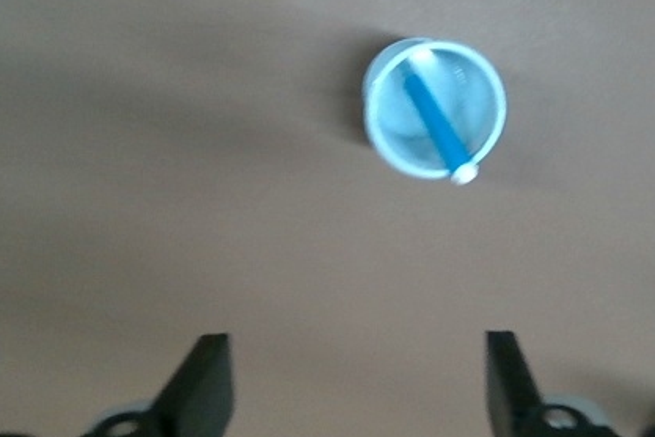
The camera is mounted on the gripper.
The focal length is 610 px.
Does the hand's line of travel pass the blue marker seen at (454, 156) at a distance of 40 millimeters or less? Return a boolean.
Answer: false
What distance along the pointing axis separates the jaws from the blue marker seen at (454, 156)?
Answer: 23.0 centimeters
